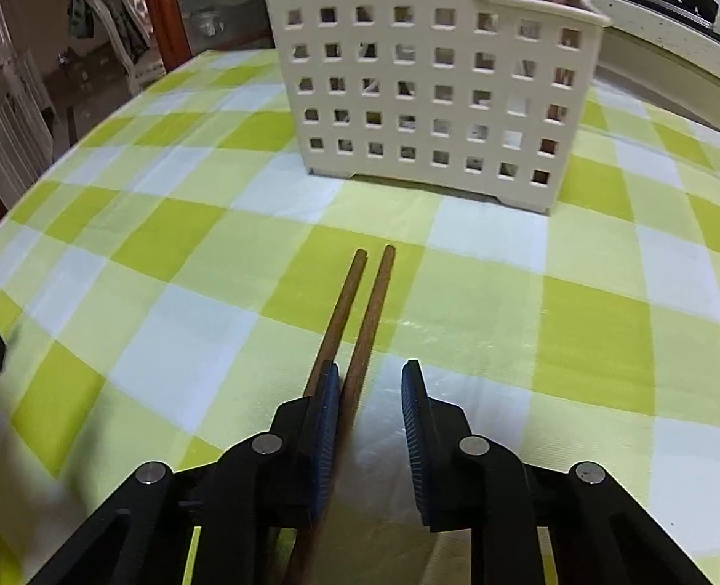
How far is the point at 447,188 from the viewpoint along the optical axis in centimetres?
19.7

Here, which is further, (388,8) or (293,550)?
(388,8)

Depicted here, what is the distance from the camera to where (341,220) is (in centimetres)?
18.9

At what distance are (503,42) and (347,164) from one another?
106 millimetres

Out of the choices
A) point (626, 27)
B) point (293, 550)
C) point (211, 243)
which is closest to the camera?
point (293, 550)

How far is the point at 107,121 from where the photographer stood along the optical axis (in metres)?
0.343

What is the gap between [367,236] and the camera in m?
0.180

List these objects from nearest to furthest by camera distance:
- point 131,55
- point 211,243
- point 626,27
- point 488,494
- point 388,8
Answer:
1. point 488,494
2. point 388,8
3. point 211,243
4. point 626,27
5. point 131,55

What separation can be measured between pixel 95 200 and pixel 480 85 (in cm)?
27.5

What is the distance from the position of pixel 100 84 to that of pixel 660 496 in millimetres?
5174

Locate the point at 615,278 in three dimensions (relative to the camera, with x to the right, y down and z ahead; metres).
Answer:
(0.122, -0.006, 0.152)

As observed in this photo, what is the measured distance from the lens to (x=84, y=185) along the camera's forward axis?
25.5 cm

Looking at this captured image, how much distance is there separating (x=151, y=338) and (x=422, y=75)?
16.8cm

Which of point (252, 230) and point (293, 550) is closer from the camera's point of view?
point (293, 550)

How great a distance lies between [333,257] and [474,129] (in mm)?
89

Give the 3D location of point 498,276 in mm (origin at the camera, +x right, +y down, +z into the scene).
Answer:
(61, -7, 160)

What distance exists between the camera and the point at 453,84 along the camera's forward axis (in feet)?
0.464

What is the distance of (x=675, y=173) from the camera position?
0.199m

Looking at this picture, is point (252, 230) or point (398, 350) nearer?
point (398, 350)

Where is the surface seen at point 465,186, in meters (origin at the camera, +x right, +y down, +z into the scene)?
(0.054, -0.054, 0.184)

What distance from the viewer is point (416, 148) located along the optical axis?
176mm

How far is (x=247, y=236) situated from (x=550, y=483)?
0.171m

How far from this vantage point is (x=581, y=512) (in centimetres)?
5.5
